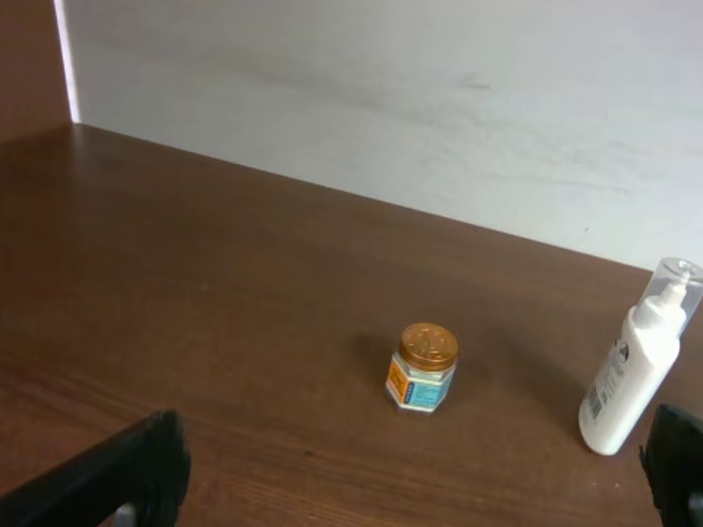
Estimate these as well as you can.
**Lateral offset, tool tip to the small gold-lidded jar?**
0.1 centimetres right

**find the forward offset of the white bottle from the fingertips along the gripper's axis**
16.1 centimetres

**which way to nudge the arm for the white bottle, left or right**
right

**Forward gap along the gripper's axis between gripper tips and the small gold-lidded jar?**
17.2 centimetres

